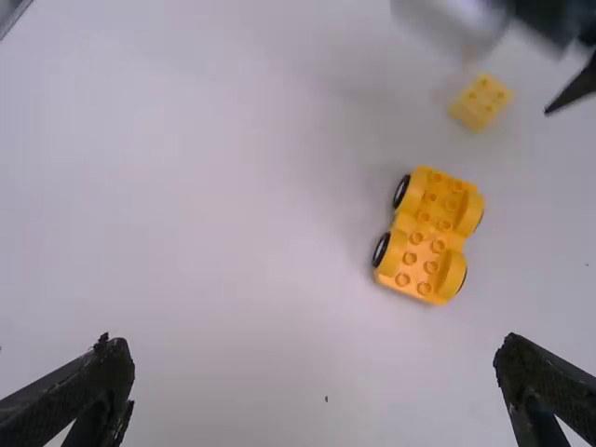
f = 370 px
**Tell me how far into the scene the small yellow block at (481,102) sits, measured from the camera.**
around 0.285 metres

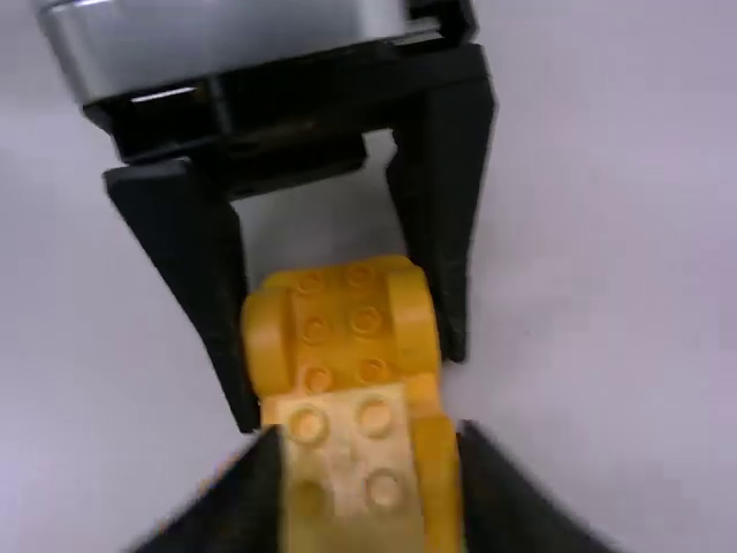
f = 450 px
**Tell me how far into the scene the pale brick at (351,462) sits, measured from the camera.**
around 0.102 metres

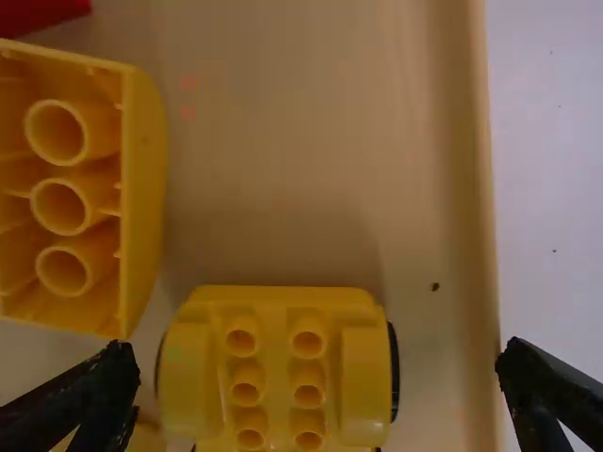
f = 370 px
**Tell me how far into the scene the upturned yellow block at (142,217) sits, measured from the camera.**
around 0.084 metres

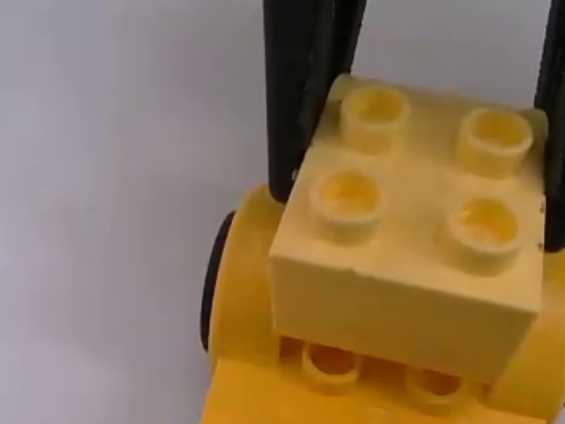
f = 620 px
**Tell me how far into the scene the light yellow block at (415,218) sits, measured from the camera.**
around 0.080 metres

